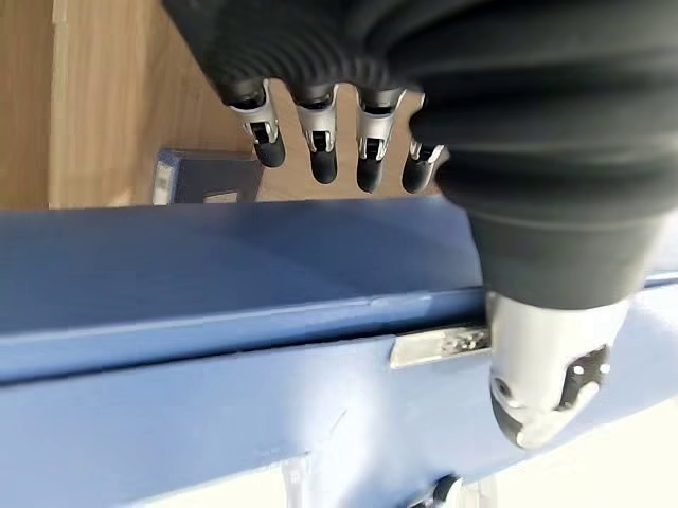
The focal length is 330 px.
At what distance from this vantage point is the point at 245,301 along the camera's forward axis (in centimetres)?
7.0

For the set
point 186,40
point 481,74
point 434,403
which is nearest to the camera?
point 481,74

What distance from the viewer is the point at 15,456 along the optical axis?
9.2 cm

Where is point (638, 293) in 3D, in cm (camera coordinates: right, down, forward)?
(9.5, 0.8, 10.8)

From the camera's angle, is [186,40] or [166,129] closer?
[186,40]

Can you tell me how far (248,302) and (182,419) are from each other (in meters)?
0.046

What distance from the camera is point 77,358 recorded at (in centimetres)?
7.6

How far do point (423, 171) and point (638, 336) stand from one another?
10.9cm

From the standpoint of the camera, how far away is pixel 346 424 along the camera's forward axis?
0.105 meters

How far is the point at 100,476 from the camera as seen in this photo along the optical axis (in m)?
0.096

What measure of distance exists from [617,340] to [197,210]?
157mm

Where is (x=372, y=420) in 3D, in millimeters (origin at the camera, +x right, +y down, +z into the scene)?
(8, 49, 107)

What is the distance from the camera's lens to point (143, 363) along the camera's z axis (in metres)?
0.079

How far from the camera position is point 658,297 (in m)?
0.114

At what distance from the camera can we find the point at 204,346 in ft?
0.255

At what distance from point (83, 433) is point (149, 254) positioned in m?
0.056

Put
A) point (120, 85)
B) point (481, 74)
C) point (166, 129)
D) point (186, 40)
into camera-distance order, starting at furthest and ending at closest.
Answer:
point (166, 129) → point (120, 85) → point (186, 40) → point (481, 74)

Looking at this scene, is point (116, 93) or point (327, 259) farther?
point (116, 93)

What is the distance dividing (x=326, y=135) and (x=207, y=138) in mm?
461

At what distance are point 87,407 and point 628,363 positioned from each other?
201 mm

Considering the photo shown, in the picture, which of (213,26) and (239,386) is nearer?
(213,26)

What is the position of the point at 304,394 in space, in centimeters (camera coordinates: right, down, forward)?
(-1.1, 3.3, 8.7)

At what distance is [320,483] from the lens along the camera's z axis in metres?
0.127
